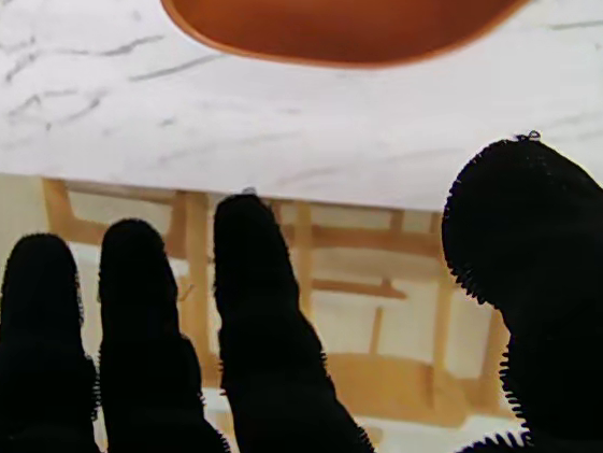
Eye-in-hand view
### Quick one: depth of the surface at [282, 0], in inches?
7.0 inches.

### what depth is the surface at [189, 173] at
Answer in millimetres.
410 millimetres.

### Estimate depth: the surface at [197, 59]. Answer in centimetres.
25.7 centimetres.

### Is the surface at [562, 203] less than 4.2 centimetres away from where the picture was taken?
No.

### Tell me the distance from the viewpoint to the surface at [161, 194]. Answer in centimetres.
53.0 centimetres.

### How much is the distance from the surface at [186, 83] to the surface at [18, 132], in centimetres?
13.7 centimetres.

